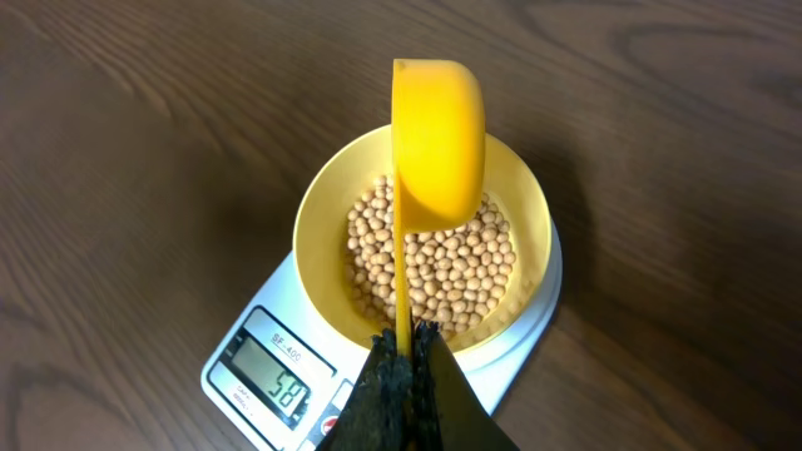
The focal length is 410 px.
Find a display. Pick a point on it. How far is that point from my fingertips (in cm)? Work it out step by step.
Where the fingertips would meet: pixel (396, 372), depth ≈ 9.5 cm
Display: pixel (282, 387), depth ≈ 23.3 cm
Ahead = object depth − fingertip depth = 23.3 − 9.5 = 13.8 cm
Right of the fingertips ≈ -6.6 cm
Down from the fingertips ≈ 6.0 cm
Distance = √(ahead² + right² + down²) = √(13.8² + (-6.6)² + 6.0²) = 16.4 cm
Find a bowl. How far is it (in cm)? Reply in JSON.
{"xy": [360, 162], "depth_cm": 22.3}
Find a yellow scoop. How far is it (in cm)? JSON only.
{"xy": [439, 110], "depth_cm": 12.4}
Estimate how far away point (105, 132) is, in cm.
36.8
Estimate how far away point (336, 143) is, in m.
0.32
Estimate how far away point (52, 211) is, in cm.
34.1
